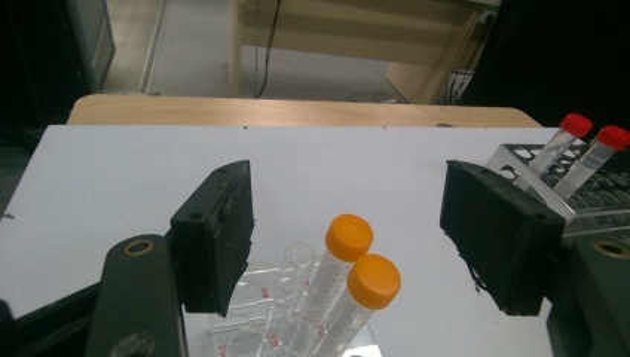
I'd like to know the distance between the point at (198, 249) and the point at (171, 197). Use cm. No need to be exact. 25 centimeters
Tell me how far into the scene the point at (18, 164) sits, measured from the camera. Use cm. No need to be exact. 112 centimeters
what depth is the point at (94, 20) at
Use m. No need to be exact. 1.36 meters
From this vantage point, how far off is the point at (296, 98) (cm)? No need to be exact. 187 centimeters
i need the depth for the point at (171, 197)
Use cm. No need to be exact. 29 centimeters
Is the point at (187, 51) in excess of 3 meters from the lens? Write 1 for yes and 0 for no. 0
